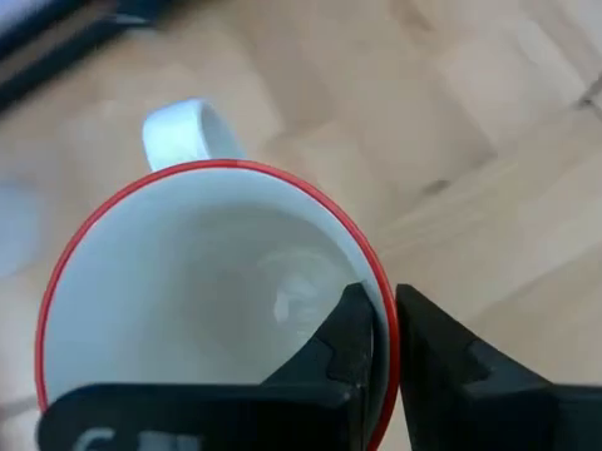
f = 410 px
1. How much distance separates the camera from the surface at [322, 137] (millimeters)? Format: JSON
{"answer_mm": 365}
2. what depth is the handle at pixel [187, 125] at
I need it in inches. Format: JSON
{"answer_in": 4.6}
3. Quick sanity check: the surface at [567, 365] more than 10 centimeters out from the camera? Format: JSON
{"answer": true}
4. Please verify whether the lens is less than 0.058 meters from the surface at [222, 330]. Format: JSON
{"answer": false}
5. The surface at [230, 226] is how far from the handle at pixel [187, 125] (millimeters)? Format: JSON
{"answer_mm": 32}
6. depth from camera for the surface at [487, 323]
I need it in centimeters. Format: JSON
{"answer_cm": 25.8}
